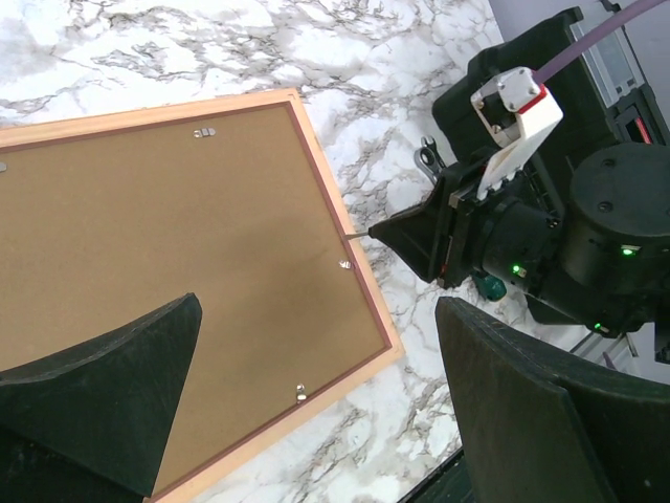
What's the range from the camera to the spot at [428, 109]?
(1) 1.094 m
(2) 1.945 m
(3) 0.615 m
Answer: 3
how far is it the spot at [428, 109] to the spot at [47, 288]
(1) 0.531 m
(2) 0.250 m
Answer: 1
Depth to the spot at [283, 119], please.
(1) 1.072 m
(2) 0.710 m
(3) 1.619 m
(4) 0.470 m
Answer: 4
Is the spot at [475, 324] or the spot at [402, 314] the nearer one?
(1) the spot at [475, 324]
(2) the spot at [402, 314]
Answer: 1
